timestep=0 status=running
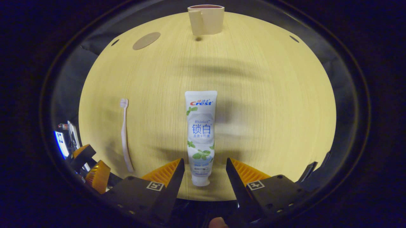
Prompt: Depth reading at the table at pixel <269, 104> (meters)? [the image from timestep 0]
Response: around 0.137 m

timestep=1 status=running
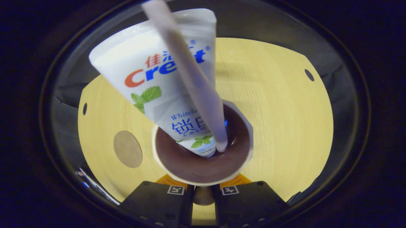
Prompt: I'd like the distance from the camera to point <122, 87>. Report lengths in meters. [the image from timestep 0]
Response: around 0.154 m

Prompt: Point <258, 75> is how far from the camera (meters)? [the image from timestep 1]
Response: around 0.180 m

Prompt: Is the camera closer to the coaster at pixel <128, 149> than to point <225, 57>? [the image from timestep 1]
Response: yes

